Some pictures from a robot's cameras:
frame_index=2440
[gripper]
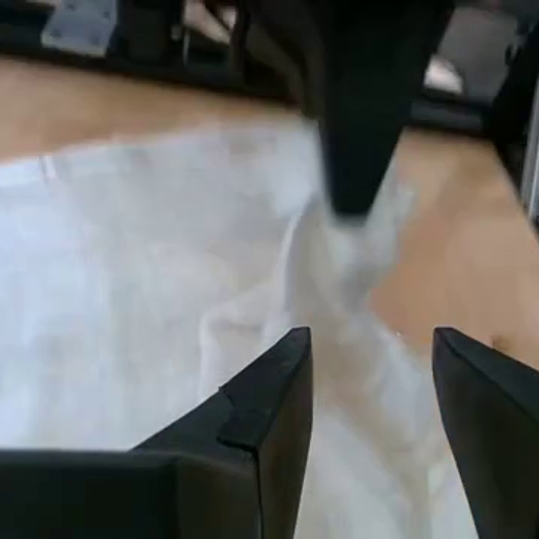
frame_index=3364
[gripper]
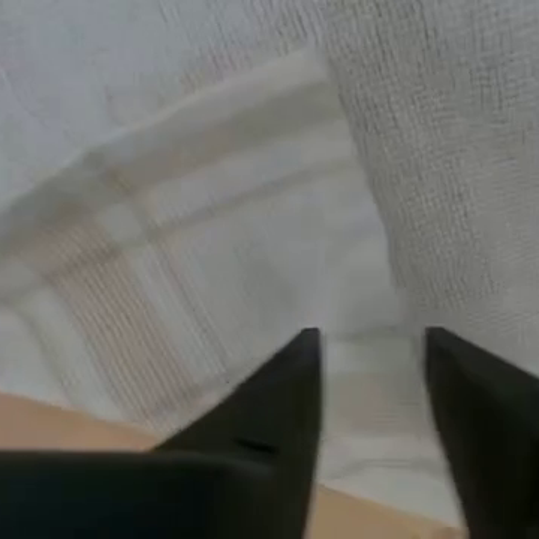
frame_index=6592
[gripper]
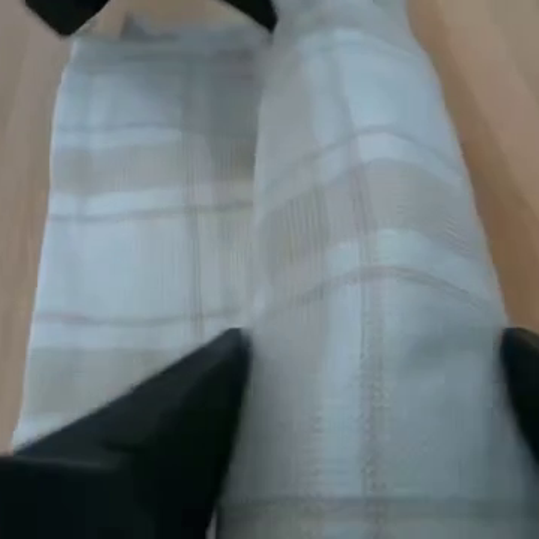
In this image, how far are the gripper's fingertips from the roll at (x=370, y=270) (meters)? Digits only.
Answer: 0.021
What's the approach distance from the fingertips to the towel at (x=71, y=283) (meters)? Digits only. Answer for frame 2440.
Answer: 0.170
